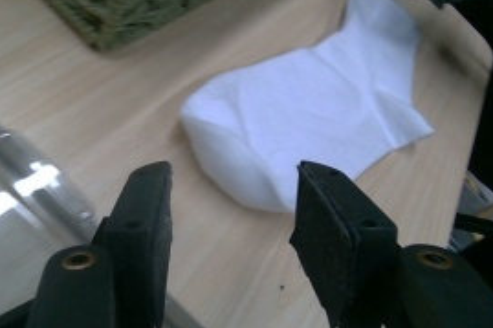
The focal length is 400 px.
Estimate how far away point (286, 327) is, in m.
0.159
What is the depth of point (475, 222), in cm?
120.6
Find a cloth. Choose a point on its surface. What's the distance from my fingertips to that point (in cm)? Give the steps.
Where the fingertips would meet: pixel (230, 195), depth ≈ 11.4 cm
Cloth: pixel (316, 107), depth ≈ 22.9 cm
Ahead = object depth − fingertip depth = 22.9 − 11.4 = 11.5 cm
Right of the fingertips ≈ 5.9 cm
Down from the fingertips ≈ -4.3 cm
Distance = √(ahead² + right² + down²) = √(11.5² + 5.9² + (-4.3)²) = 13.6 cm
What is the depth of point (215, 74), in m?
0.204
